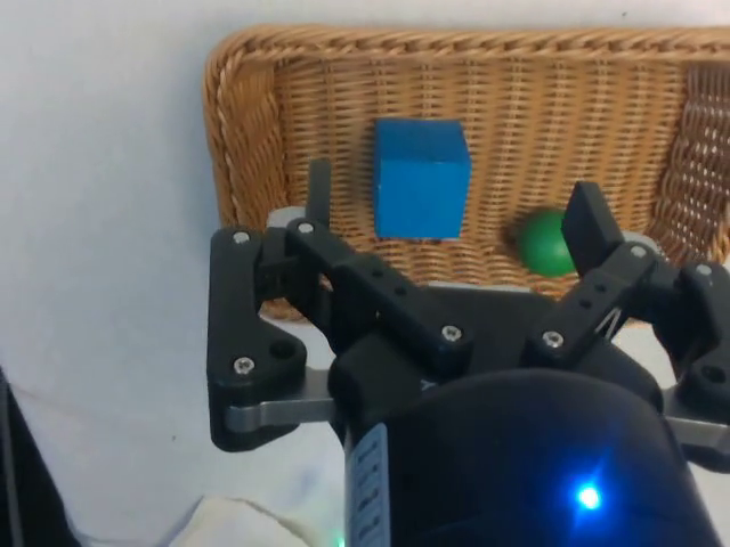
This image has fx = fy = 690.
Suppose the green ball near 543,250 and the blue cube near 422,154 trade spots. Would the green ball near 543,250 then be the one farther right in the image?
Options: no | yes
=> no
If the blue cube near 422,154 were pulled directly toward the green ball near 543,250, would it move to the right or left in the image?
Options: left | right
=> right
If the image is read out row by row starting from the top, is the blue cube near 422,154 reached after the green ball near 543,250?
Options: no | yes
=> no
